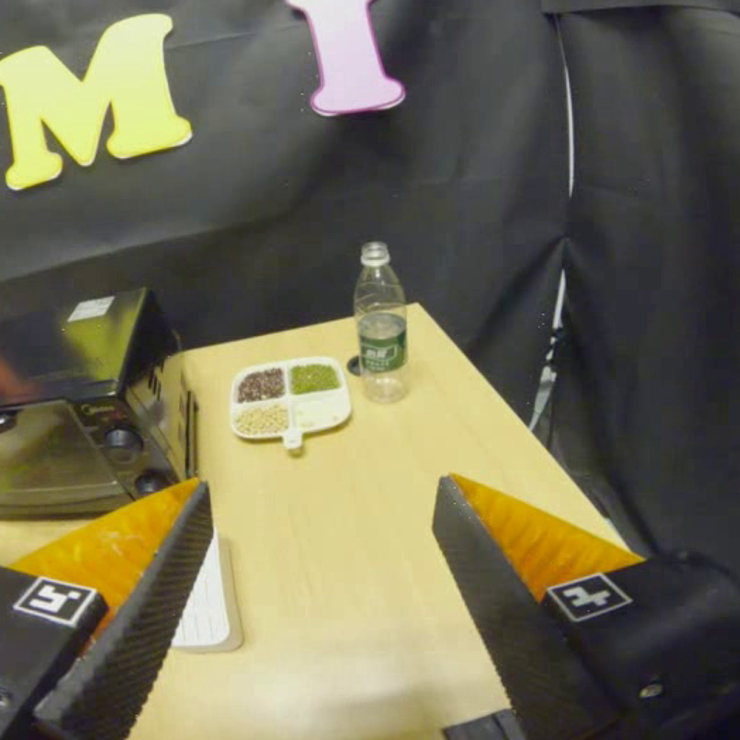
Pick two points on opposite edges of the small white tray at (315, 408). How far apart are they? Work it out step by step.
Physical size ≈ 15.8 cm
Opposite edges: (229, 413), (349, 396)
Size in pixels = sqrt((349 - 229)^2 + (413 - 396)^2) = 121 px
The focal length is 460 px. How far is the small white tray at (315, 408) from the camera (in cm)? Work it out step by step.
Distance = focal length * physical size / size in pixels = 460 * 15.8 / 121 = 60.1 cm
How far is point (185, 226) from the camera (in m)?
0.733
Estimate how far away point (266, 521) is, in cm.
41.7
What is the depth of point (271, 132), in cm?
67.9
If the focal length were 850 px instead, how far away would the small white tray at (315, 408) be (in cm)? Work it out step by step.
Distance = focal length * physical size / size in pixels = 850 * 15.8 / 121 = 111.0 cm
